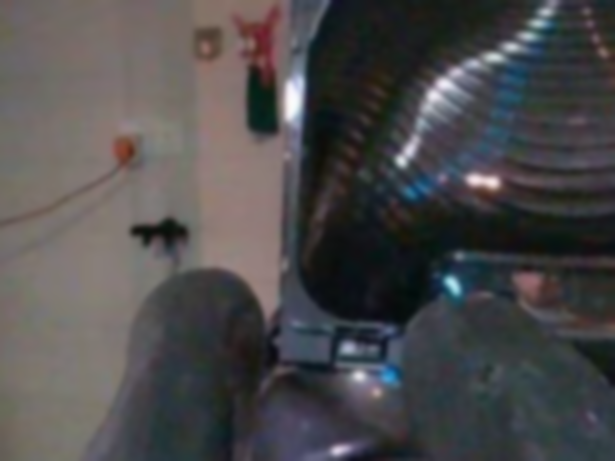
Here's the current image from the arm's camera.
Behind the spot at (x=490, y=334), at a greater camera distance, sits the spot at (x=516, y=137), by 58.3 cm.
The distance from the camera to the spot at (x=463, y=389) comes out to 8.3 cm.
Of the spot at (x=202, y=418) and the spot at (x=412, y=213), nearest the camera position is the spot at (x=202, y=418).
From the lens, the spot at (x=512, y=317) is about 9.0 cm away.
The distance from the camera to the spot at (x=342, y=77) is 70.8 cm.
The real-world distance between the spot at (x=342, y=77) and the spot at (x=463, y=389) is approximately 64.2 cm.
